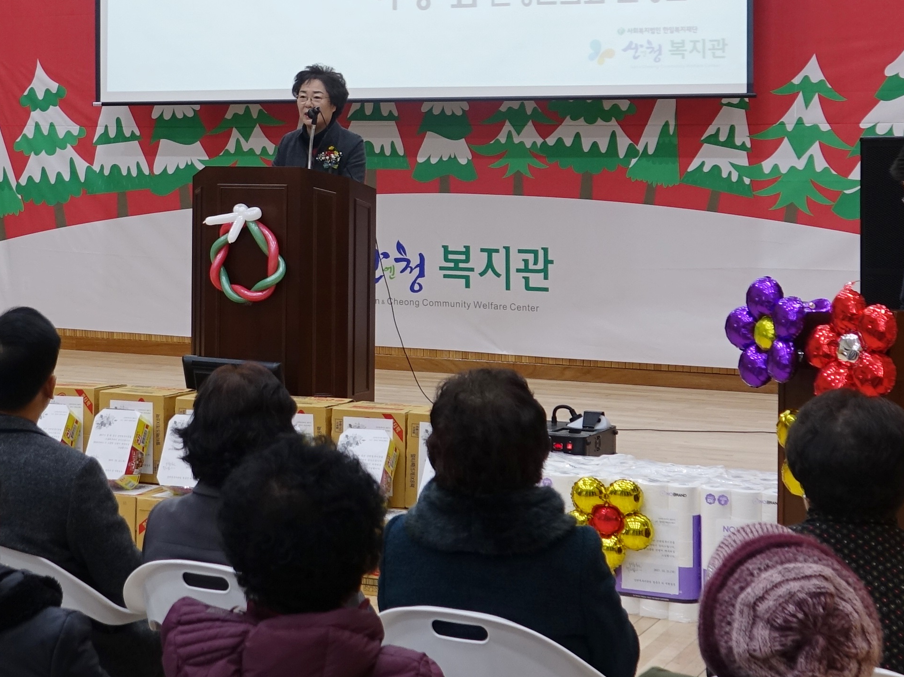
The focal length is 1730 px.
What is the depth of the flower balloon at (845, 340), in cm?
472.0
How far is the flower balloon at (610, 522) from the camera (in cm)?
614.9
